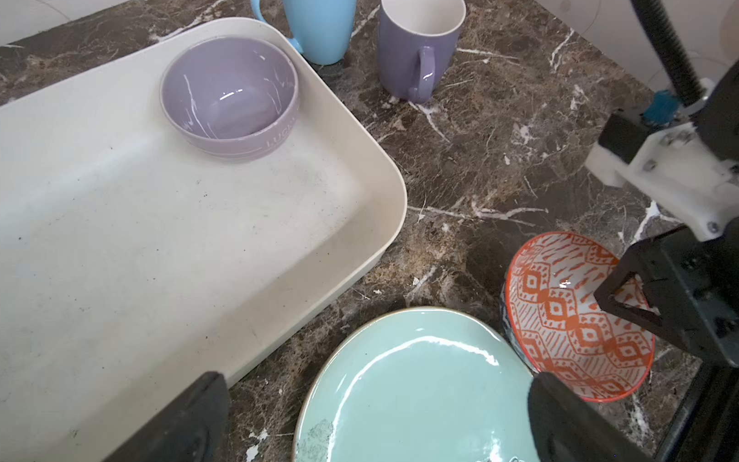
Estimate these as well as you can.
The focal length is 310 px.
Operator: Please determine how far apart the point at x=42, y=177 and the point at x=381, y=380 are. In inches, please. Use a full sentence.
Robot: The distance of the point at x=42, y=177 from the point at x=381, y=380 is about 13.5 in.
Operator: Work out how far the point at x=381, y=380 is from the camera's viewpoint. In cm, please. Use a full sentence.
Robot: Along the camera's viewing axis, the point at x=381, y=380 is 25.8 cm out.
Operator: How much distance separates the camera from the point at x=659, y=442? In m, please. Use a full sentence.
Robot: The range from the camera to the point at x=659, y=442 is 0.259 m.
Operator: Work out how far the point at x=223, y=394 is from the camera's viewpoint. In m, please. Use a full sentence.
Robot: The depth of the point at x=223, y=394 is 0.097 m.
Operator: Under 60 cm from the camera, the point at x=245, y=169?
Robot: yes
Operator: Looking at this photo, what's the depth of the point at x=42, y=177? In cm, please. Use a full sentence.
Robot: The distance from the camera to the point at x=42, y=177 is 28.1 cm.
